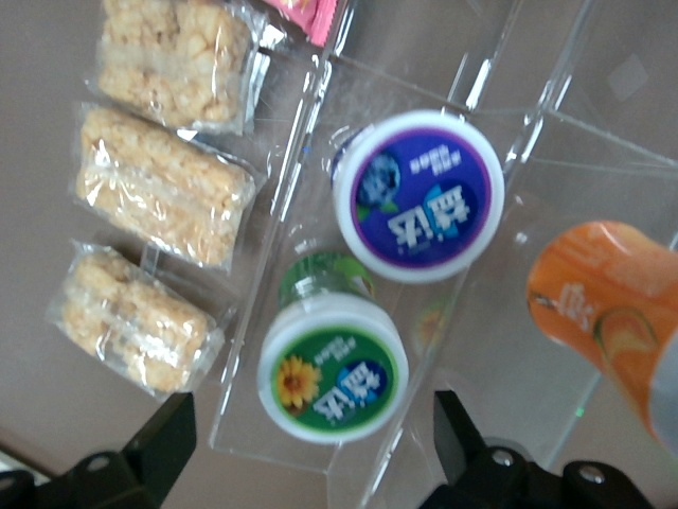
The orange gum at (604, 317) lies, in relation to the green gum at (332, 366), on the right side of it in the image.
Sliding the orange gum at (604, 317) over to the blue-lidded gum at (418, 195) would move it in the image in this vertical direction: up.
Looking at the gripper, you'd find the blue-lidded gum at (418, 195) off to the right in this shot.
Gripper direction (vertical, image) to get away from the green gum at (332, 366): down.
